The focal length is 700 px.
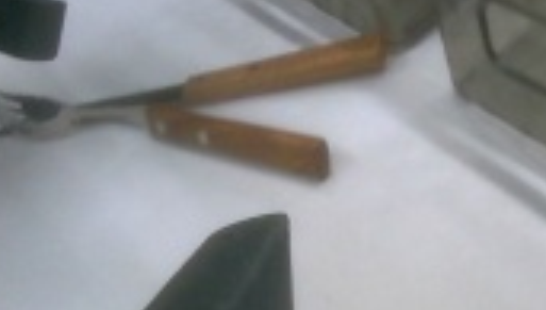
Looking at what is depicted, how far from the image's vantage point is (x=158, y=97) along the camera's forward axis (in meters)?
0.352

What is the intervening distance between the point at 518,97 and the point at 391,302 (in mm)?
88

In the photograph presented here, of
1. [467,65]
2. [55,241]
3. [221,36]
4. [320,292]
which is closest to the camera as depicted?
[320,292]

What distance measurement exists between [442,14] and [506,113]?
1.76 inches

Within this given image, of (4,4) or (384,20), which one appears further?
(384,20)

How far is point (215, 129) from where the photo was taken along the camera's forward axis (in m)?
0.306

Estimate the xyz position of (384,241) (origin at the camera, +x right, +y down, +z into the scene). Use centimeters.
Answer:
(4.0, 3.1, 24.7)

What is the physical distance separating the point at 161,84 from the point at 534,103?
0.197m

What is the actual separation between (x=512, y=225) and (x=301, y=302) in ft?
0.257

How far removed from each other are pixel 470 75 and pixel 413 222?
0.208 ft

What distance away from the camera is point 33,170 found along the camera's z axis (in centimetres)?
35.0

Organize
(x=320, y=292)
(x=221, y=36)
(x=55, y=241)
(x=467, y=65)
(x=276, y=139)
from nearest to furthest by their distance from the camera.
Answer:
(x=320, y=292) → (x=467, y=65) → (x=276, y=139) → (x=55, y=241) → (x=221, y=36)

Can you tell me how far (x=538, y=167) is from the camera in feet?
0.805

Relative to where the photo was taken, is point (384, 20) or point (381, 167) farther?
point (384, 20)

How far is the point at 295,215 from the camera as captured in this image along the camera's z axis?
272mm

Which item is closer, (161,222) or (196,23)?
(161,222)

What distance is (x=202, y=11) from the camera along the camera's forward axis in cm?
40.7

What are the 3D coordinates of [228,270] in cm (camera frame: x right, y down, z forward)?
(-0.5, 1.4, 8.4)

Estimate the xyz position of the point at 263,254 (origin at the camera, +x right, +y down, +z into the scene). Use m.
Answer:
(-0.001, 0.012, 0.088)

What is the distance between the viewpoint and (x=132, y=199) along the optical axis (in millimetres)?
312

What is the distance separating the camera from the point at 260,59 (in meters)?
0.356

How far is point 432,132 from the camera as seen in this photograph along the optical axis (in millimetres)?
278

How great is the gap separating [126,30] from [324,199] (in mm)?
194
